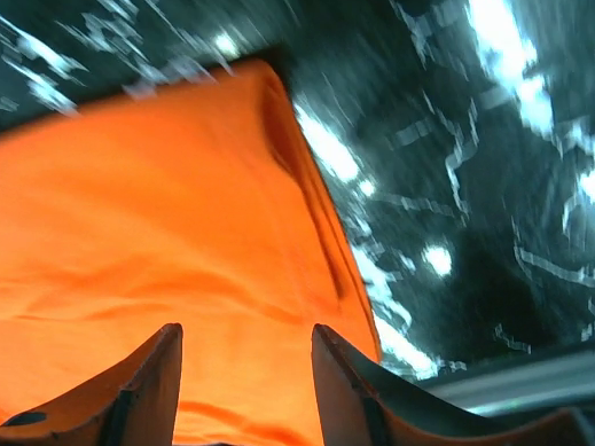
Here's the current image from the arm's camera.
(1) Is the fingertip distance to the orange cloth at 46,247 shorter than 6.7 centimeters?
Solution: No
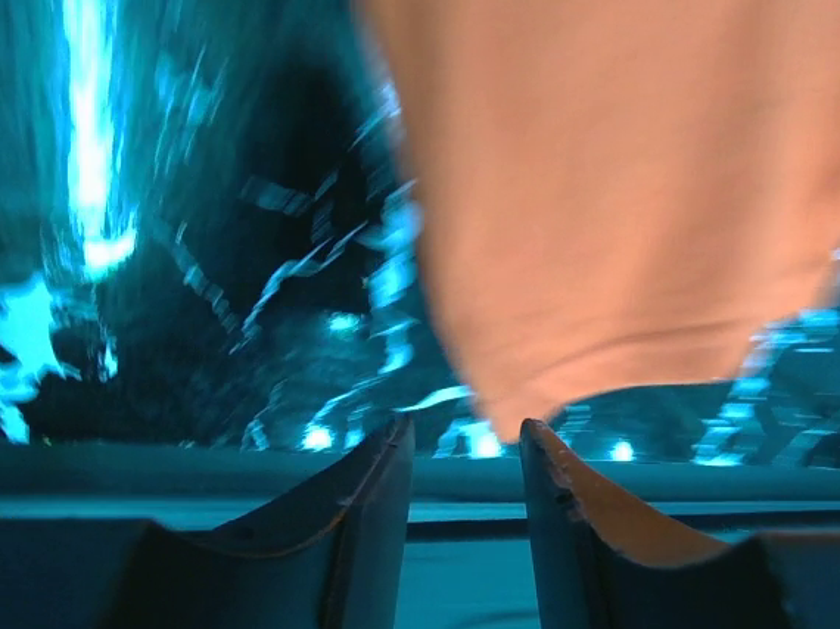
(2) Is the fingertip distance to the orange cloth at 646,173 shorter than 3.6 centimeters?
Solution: No
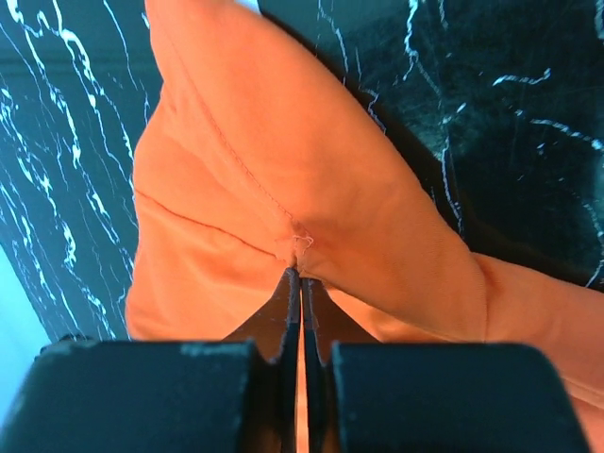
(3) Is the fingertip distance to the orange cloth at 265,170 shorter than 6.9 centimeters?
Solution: Yes
